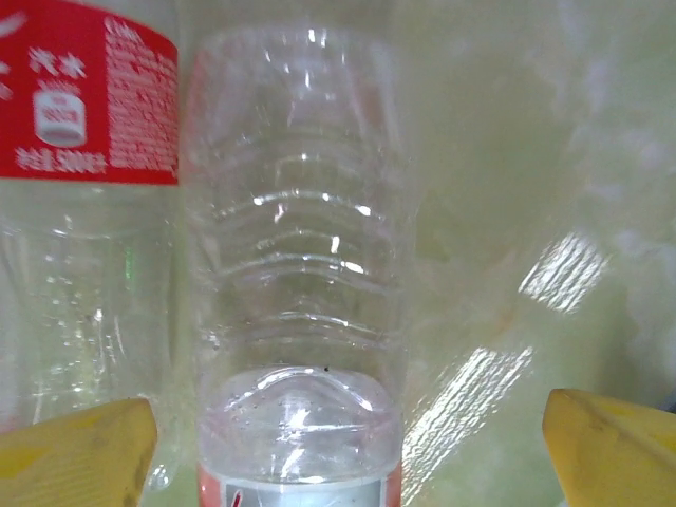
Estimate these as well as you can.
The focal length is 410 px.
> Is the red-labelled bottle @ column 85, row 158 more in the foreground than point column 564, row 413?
no
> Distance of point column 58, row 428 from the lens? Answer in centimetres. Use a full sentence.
The camera sees point column 58, row 428 at a depth of 8 cm.
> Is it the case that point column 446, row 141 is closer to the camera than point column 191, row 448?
yes
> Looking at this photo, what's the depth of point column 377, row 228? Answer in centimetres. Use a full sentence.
Looking through the camera, point column 377, row 228 is about 15 cm away.
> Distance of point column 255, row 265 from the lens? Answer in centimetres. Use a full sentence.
The depth of point column 255, row 265 is 16 cm.
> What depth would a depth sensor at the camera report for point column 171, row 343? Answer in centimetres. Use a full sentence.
From the lens, point column 171, row 343 is about 17 cm away.
